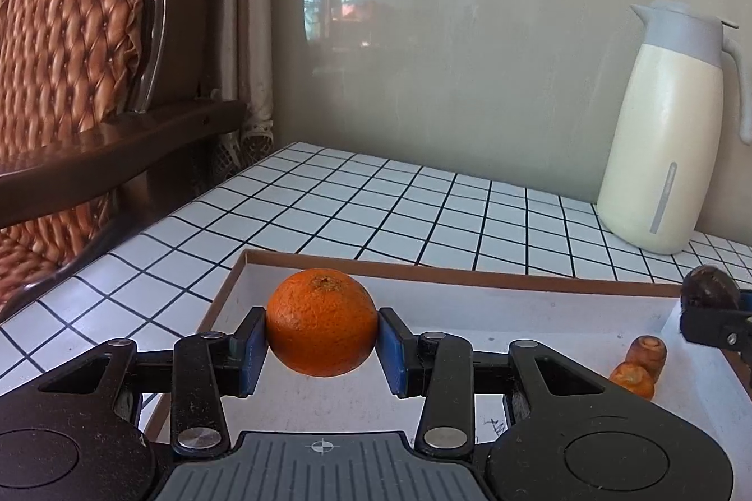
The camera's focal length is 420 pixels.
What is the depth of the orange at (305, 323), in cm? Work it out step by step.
Actual size ~ 3.6 cm
Edges: (266, 323), (377, 323)
Size in the image = 377 - 266 = 111 px
Depth = focal length * actual size / size in the image = 420 * 3.6 / 111 = 13.6 cm
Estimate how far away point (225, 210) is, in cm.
41.7
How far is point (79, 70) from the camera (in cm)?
50.9
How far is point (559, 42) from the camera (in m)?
0.449
